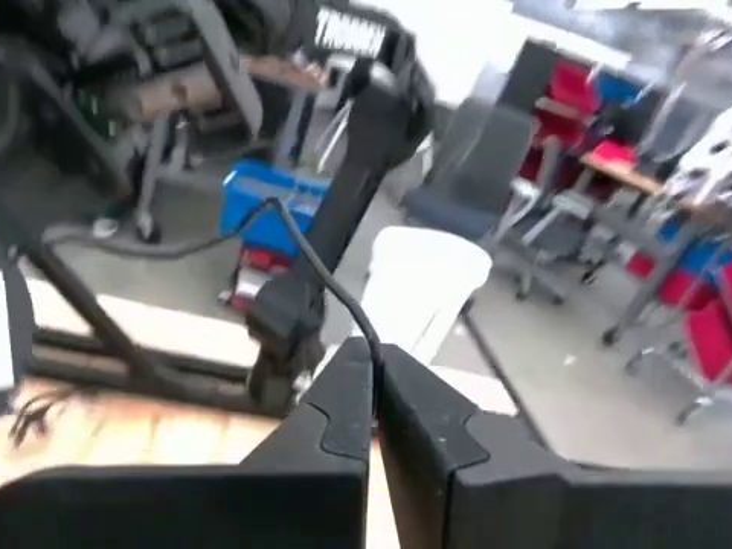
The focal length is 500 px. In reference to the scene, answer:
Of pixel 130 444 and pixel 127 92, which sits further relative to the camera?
pixel 130 444

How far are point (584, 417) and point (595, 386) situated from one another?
377 mm

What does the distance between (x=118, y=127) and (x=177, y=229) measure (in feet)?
8.353

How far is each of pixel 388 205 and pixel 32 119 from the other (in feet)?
13.039

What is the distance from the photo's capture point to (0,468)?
41.6 cm

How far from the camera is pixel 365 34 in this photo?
15.91 inches

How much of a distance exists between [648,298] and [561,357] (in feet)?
2.486

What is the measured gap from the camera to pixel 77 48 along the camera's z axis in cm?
17.5

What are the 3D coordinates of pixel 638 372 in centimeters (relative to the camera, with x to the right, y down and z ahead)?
(160.8, 58.4, 304.9)

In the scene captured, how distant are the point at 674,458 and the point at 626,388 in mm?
518

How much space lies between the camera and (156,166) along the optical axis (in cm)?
226.8

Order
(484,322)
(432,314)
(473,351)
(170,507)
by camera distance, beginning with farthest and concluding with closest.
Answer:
(484,322) → (473,351) → (432,314) → (170,507)

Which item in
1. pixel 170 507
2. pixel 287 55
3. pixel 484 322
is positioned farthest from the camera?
pixel 484 322

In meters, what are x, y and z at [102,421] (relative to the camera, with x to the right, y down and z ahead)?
(-0.280, 0.156, 0.501)

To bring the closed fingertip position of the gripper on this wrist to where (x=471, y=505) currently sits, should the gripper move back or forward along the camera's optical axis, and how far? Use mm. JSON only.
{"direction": "back", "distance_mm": 54}

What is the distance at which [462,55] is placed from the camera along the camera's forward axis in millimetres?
4456

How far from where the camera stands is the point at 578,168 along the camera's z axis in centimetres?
397.1

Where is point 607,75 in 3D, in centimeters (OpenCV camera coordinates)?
(211.4, -175.1, 450.6)

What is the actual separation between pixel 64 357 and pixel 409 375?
57.9 cm

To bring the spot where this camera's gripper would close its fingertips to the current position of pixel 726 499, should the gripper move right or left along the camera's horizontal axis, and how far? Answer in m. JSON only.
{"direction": "right", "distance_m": 0.025}

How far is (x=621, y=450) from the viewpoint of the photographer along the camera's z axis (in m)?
2.244

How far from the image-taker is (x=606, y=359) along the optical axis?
10.055ft

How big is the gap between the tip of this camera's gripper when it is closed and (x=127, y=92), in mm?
142

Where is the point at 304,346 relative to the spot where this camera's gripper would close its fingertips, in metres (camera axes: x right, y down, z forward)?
(-0.072, 0.062, 0.444)

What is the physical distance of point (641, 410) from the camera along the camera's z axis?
2.641 meters

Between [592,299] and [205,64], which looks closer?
[205,64]

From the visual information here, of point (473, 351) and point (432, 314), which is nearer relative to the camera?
point (432, 314)
